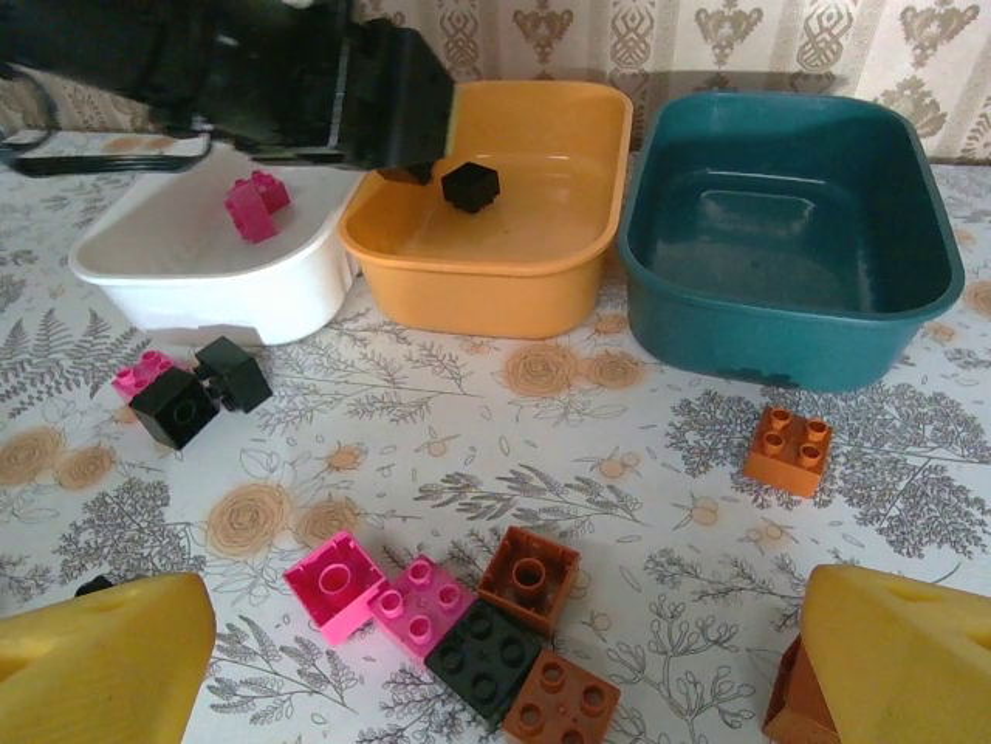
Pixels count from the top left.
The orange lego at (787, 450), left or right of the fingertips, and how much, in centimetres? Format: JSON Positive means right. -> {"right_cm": 13.2}
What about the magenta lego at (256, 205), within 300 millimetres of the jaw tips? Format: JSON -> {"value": false}
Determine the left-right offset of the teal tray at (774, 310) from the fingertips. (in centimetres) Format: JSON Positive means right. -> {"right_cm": 12.5}
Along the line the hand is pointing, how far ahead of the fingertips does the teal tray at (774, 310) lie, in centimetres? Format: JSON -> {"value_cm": 18.9}
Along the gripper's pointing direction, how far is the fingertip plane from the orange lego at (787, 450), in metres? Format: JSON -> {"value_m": 0.165}
